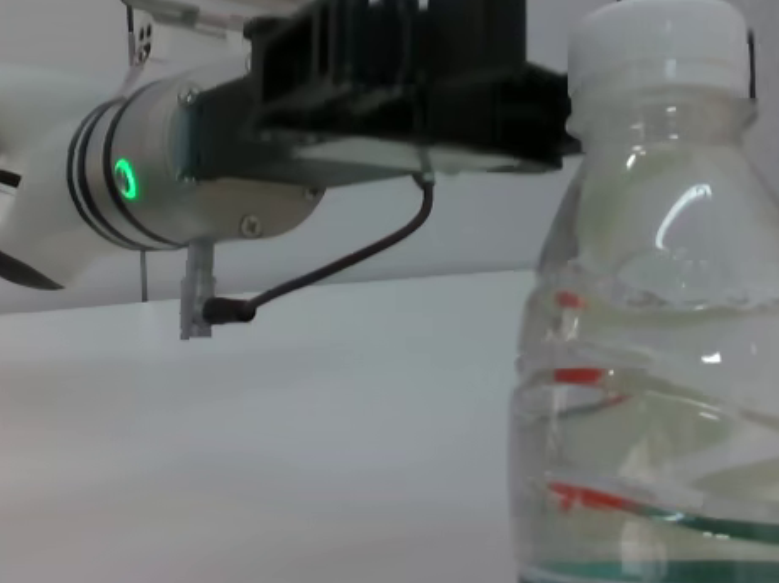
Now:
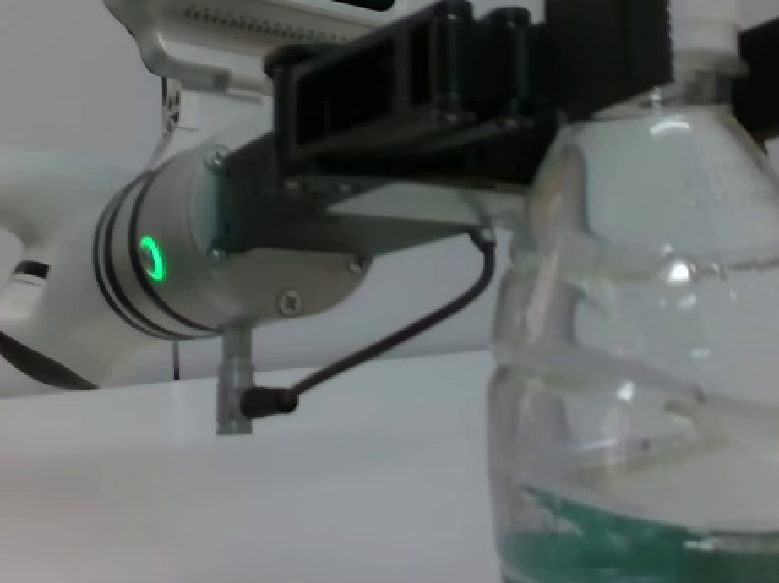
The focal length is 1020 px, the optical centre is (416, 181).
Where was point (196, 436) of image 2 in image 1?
[161, 347]
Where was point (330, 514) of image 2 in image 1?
[288, 417]
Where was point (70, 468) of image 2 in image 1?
[40, 374]
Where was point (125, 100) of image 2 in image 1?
[91, 23]
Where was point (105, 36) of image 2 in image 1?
out of view
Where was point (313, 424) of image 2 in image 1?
[271, 335]
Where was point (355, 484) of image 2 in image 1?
[312, 390]
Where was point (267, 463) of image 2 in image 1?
[229, 371]
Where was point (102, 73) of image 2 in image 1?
out of view
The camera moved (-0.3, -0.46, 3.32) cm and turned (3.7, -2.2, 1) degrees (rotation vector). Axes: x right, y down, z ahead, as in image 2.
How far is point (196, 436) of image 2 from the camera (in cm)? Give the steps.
In image 1: (161, 347)
Lens distortion: small
Without the rotation = (161, 347) rotated by (-3.7, 2.2, -1) degrees = (203, 418)
Parallax in y = 418 - 436 = -18 px
Pixels from centre = 418 - 181 = 237 px
Depth = (focal length × move down - pixels from centre × move ahead) / parallax = (1020 × (-0.46) - 237 × 3.32) / (-18) = (-469.2 - 786.84) / (-18) = -1256.04 / (-18) = 69.8 cm
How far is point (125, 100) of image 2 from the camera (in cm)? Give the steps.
In image 1: (91, 23)
Lens distortion: small
Without the rotation = (91, 23) rotated by (-3.7, 2.2, -1) degrees = (134, 97)
Parallax in x = 134 - 125 = 9 px, too small to triangulate
Depth ≈ 75.7 cm
